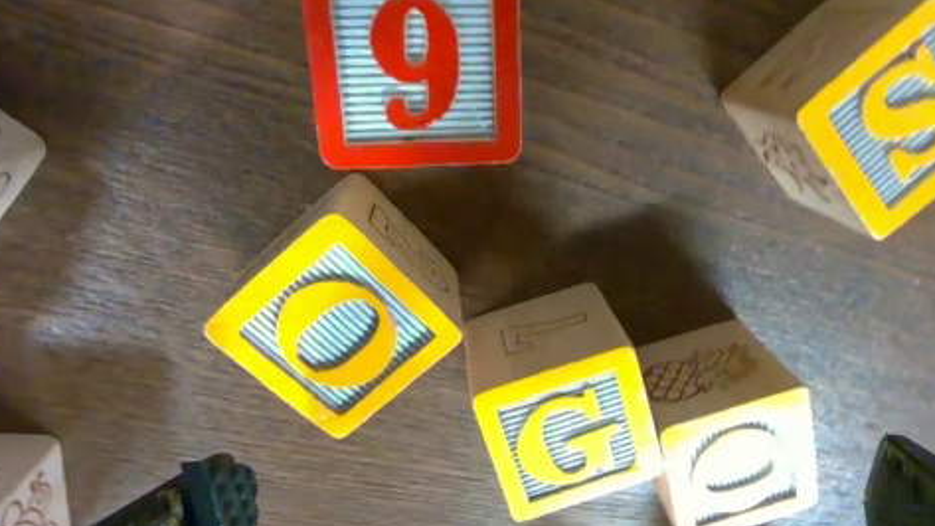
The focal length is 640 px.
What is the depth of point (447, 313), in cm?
10.8
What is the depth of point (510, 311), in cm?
13.8
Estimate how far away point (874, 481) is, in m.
0.094
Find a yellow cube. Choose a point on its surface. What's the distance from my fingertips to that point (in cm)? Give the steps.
Where the fingertips would meet: pixel (533, 487), depth ≈ 9.5 cm
Yellow cube: pixel (554, 370), depth ≈ 11.3 cm
Forward = object depth - fingertip depth = 11.3 - 9.5 = 1.8 cm
Right of the fingertips ≈ 0.3 cm
Down from the fingertips ≈ -1.4 cm
Straight-line distance = √(forward² + right² + down²) = √(1.8² + 0.3² + (-1.4)²) = 2.3 cm
